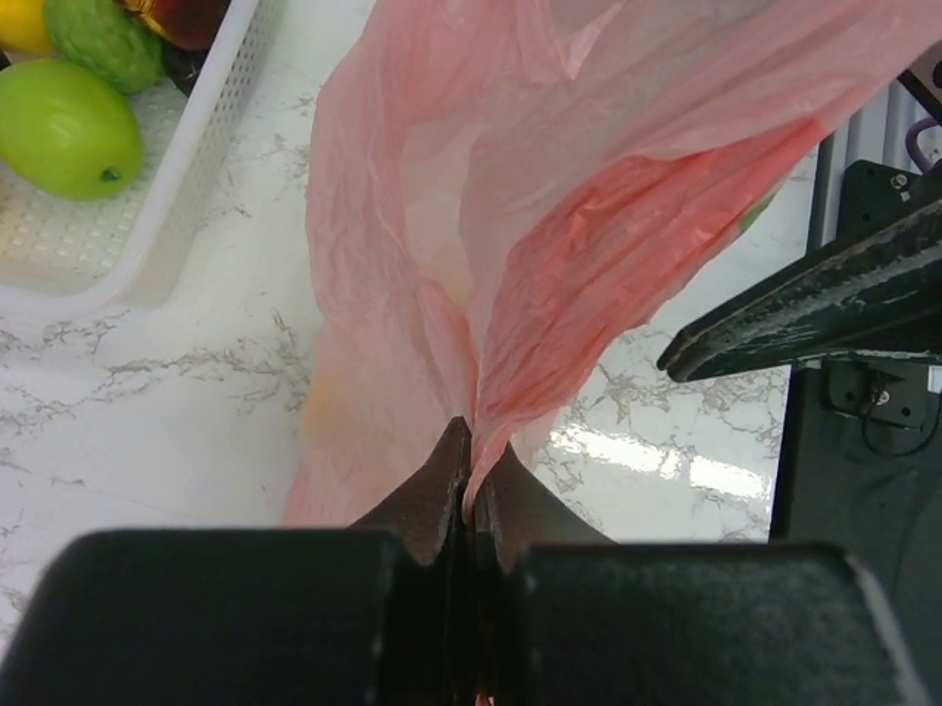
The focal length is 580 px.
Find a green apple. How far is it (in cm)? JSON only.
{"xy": [69, 133], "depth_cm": 33.5}
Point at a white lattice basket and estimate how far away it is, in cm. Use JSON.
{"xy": [74, 258], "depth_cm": 38.7}
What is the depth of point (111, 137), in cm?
35.0
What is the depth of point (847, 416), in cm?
39.5
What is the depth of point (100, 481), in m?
0.357
